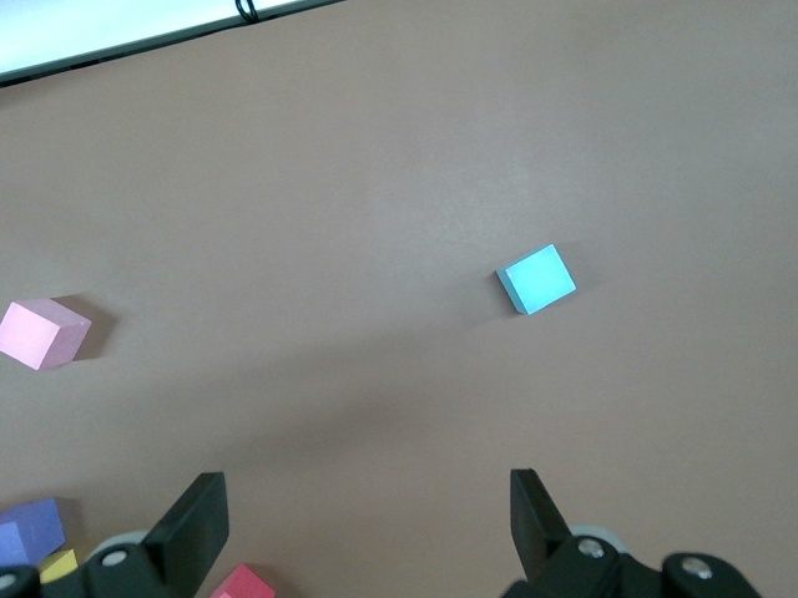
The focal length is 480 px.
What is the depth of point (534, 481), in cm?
13.7
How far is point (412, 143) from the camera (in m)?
0.592
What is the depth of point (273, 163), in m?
0.597
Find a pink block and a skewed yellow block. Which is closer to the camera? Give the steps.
Pink block: pixel (43, 333), depth ≈ 55.1 cm
Skewed yellow block: pixel (59, 563), depth ≈ 61.4 cm
Depths: 55.1 < 61.4
Closer to the camera: pink block
